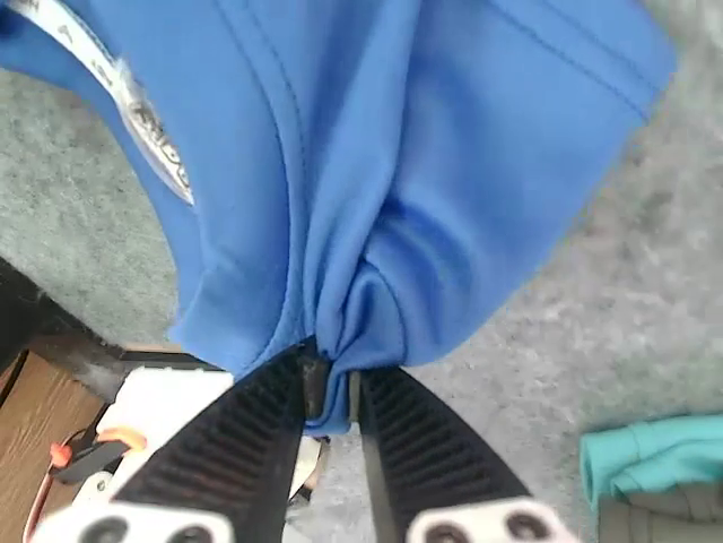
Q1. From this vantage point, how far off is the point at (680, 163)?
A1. 5.7 inches

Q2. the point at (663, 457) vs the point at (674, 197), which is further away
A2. the point at (663, 457)

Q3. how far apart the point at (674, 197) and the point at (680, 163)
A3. 0.4 inches

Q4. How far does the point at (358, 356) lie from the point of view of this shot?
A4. 5.0 inches

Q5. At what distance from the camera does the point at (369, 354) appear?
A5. 5.0 inches

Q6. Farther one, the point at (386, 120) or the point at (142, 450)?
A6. the point at (142, 450)

